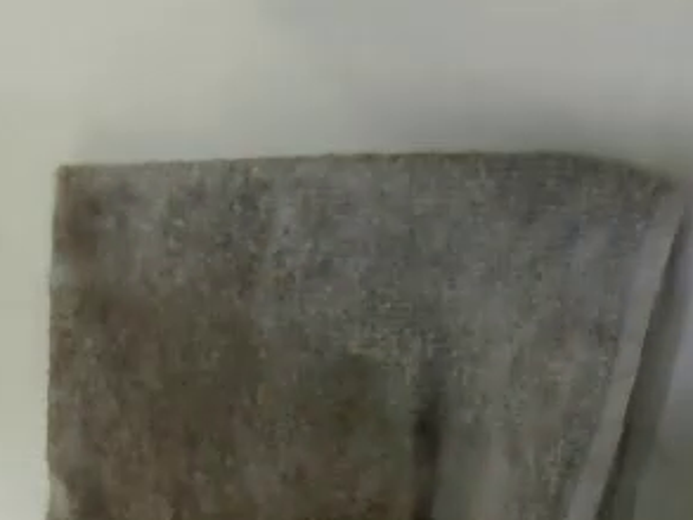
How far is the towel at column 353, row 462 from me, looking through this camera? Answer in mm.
197mm
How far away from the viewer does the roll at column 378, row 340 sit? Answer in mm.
I can't see the roll here.
